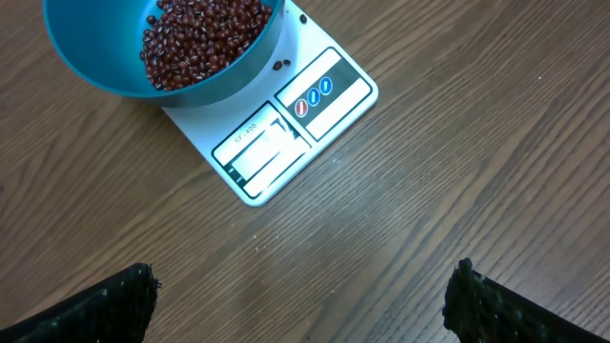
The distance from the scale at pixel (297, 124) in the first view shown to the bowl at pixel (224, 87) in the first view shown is 7.3 cm.
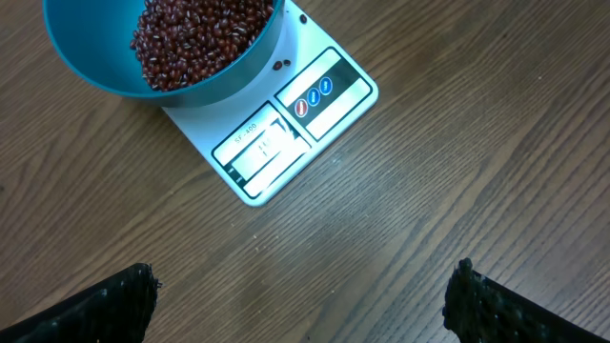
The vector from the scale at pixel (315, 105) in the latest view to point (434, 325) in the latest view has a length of 20.4 cm.
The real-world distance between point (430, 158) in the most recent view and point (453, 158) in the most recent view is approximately 1.9 cm.
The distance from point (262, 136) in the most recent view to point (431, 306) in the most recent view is 19.7 cm.
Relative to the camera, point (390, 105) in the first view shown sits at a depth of 27.9 cm.
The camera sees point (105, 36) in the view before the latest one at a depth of 24.1 cm.
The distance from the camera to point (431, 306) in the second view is 24.7 cm.
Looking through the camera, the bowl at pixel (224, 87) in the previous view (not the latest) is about 21.2 cm away.
